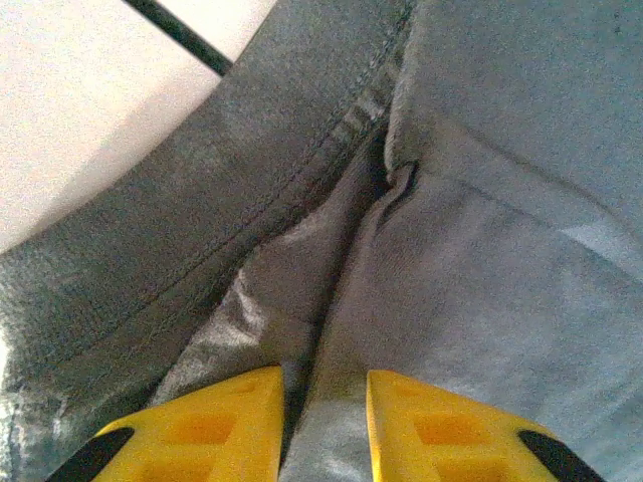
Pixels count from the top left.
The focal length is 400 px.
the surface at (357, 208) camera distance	4 inches
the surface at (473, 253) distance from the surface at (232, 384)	3 inches
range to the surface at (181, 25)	3 inches
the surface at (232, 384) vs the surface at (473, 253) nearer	the surface at (232, 384)
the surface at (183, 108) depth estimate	3 inches
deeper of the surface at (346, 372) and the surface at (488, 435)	the surface at (346, 372)
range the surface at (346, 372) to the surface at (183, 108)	3 inches
